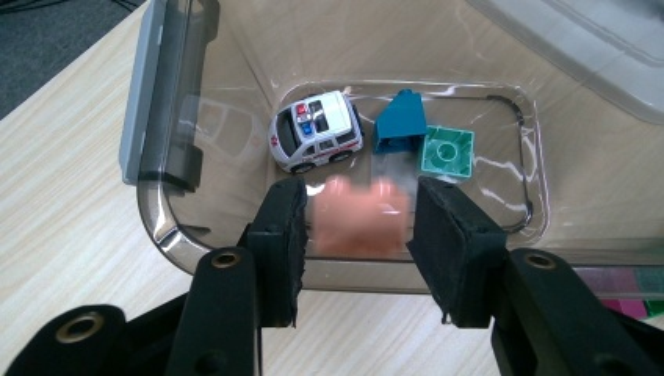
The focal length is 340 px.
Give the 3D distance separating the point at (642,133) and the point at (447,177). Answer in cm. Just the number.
15.9
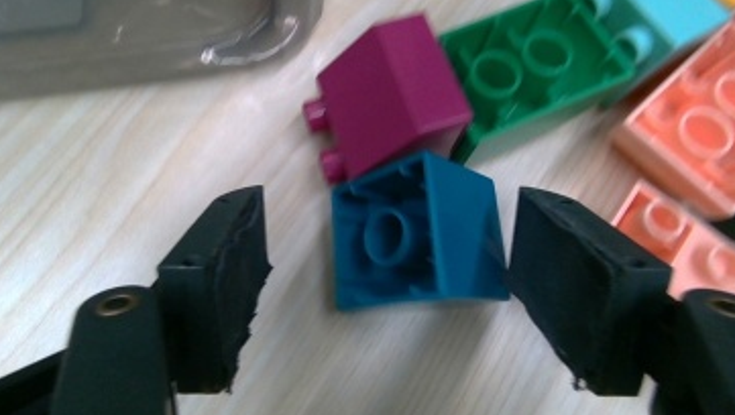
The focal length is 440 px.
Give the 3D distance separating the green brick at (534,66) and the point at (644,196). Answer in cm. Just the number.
4.2
